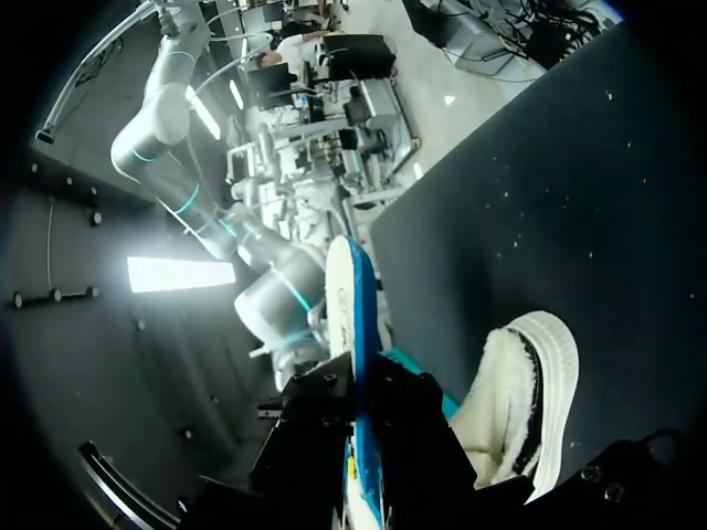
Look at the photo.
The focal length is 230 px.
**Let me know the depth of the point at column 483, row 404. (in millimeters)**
168

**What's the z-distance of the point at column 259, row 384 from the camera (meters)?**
3.986

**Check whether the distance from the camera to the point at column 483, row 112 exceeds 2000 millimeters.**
No

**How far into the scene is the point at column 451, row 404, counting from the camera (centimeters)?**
34.8

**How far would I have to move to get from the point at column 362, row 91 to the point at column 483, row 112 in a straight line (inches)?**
43.6

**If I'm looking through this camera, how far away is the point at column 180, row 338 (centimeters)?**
220.7

